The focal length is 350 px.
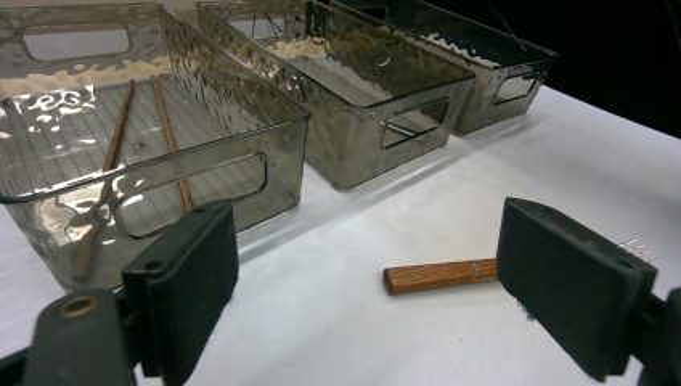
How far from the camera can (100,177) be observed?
0.15 metres

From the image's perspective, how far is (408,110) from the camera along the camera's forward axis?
27.1cm

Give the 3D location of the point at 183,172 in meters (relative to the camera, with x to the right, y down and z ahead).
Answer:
(-0.080, -0.011, 0.178)

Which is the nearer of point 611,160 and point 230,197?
point 230,197

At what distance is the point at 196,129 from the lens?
1.048 feet

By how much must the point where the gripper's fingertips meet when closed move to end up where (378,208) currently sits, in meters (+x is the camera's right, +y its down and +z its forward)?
(0.020, 0.004, 0.162)

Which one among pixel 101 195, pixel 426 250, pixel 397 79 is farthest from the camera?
pixel 397 79

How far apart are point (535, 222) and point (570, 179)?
1.071ft

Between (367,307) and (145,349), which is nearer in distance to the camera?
(145,349)

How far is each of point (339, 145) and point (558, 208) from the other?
20.7 cm

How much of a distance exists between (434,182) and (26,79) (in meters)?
0.38

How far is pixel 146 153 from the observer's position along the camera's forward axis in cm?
28.3

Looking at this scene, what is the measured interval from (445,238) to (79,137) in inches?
12.14

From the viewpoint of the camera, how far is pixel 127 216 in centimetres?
23.2

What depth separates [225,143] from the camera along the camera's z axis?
184 mm

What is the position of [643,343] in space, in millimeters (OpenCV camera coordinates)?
(55, 27, 63)

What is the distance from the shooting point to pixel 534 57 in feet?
1.37

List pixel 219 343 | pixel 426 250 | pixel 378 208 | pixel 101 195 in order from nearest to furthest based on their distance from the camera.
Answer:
pixel 101 195 < pixel 219 343 < pixel 426 250 < pixel 378 208

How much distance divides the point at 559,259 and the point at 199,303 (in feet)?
0.26

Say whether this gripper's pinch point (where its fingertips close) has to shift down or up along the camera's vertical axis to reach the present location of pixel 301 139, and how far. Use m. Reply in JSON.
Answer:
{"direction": "up", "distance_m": 0.042}

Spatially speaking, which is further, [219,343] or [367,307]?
[367,307]

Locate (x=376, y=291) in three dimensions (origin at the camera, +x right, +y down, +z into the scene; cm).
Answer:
(2.3, 6.1, 21.7)

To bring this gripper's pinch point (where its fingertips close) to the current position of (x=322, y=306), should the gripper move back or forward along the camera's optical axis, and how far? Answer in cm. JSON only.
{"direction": "forward", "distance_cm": 9.1}

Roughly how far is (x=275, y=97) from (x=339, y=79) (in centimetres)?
23.1

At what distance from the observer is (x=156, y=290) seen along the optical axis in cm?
6.0

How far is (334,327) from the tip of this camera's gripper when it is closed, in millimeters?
107

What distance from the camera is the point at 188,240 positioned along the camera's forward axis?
73 mm
